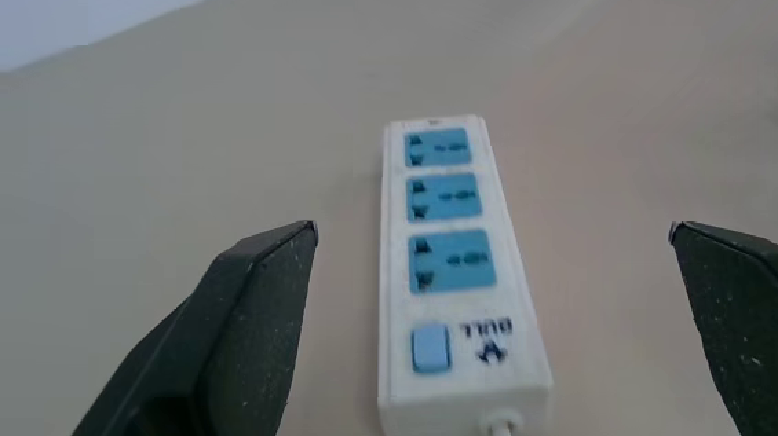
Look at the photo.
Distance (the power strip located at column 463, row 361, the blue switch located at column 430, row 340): 0.014 metres.
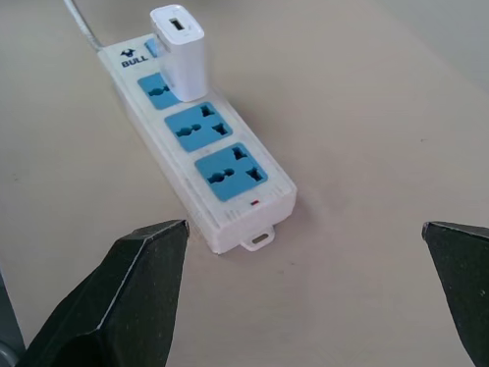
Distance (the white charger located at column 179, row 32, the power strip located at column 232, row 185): 0.096 metres.
